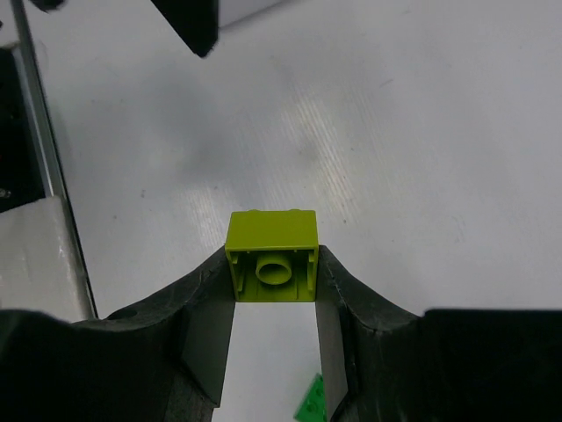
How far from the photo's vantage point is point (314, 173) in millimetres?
366

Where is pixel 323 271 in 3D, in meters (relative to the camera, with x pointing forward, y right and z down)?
(0.113, 0.012, 0.020)

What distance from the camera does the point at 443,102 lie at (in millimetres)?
365

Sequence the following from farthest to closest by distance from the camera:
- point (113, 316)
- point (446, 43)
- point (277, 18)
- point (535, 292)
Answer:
1. point (277, 18)
2. point (446, 43)
3. point (535, 292)
4. point (113, 316)

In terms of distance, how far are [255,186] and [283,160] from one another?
0.041m

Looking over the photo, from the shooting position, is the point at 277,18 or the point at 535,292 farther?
the point at 277,18

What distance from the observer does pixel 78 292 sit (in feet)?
1.207

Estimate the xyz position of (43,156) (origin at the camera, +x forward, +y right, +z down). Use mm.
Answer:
(393, -281, -60)

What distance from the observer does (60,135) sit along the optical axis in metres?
0.402

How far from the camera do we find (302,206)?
0.362 m

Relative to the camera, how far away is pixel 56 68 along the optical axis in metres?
0.417

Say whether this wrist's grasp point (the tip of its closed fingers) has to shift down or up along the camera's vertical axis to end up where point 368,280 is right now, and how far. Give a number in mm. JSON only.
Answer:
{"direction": "down", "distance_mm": 52}

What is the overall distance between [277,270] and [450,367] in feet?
0.328

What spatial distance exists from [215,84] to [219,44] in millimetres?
51

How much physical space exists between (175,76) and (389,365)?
420 mm

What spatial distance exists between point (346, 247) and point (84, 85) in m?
0.361

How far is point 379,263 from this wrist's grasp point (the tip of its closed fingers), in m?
0.222

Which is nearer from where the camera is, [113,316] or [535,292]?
[113,316]

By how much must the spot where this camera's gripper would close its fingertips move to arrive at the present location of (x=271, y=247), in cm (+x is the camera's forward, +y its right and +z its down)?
(-3.2, 0.0, -0.6)

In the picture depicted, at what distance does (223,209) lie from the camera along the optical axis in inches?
14.54

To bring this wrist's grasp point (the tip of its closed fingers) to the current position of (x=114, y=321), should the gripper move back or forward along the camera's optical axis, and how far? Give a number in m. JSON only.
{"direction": "back", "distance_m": 0.081}

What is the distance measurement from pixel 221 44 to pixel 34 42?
0.788ft

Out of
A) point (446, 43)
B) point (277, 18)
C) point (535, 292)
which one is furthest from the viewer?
point (277, 18)

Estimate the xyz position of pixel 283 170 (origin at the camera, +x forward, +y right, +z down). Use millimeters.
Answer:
(370, -5, -42)

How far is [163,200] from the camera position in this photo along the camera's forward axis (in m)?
0.377

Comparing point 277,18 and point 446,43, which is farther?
point 277,18

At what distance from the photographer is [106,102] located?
403mm
